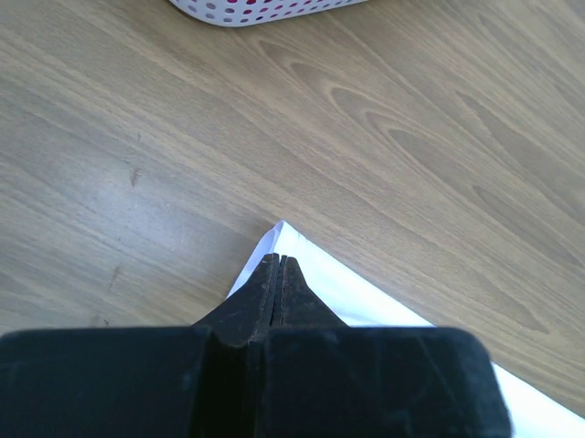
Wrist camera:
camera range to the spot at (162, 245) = 215 millimeters
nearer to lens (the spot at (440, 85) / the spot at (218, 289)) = the spot at (218, 289)
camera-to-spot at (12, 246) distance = 188 millimeters
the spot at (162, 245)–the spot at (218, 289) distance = 44 millimeters
